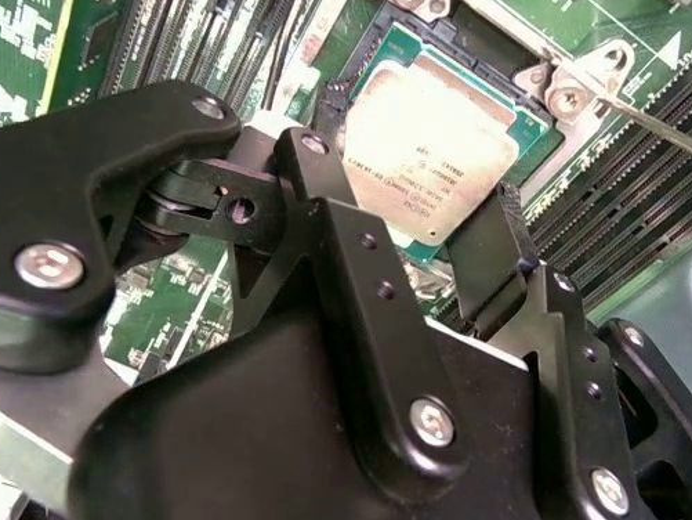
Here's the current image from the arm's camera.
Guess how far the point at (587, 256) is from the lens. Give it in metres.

0.163 metres

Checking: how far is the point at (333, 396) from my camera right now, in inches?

2.8 inches

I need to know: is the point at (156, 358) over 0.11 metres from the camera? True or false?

true

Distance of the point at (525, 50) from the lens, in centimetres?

13.0 centimetres

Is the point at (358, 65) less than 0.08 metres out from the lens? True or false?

false

